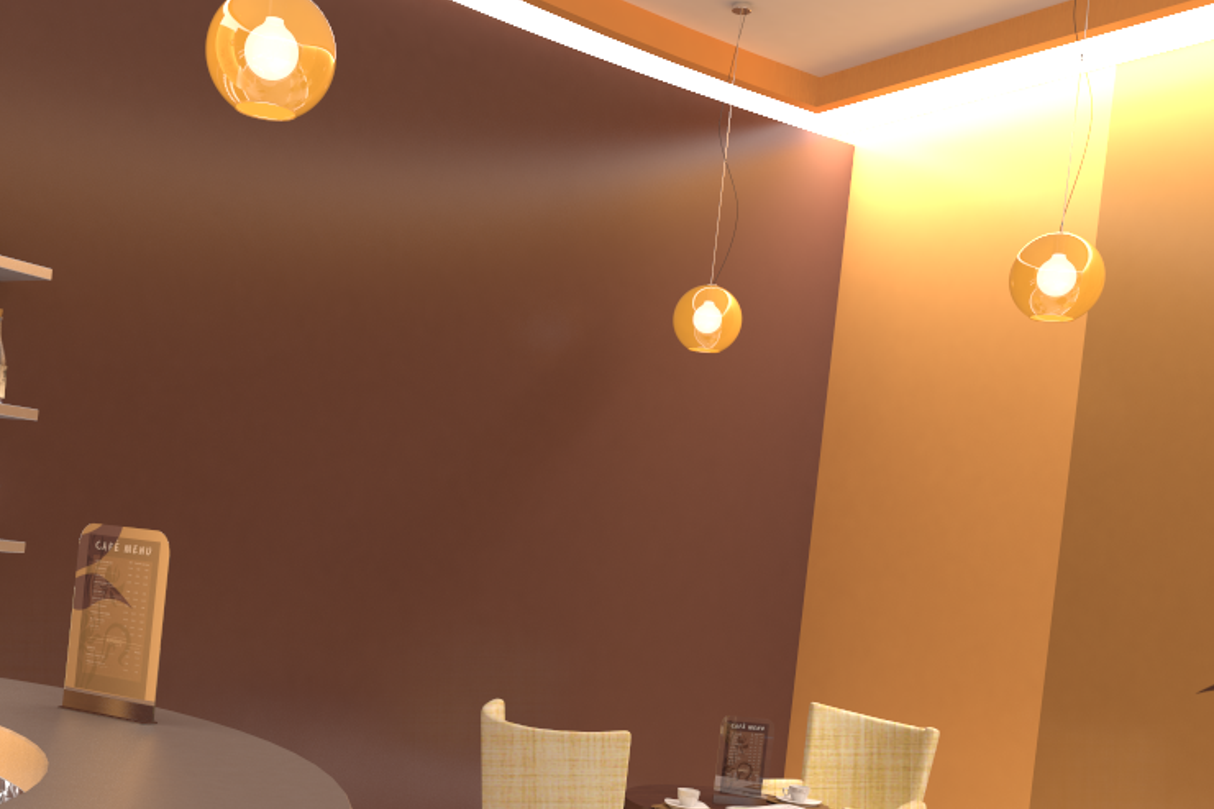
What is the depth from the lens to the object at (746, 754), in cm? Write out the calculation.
Opposite edges: (738, 717), (725, 803)
Actual size across the view ≈ 32.9 cm
Size in the image = √((738 − 725)² + (803 − 717)²) = 87 px
Focal length ≈ 1450 px
Depth = focal length × actual size ÷ size in the image = 1450 × 32.9 ÷ 87 = 548.3 cm
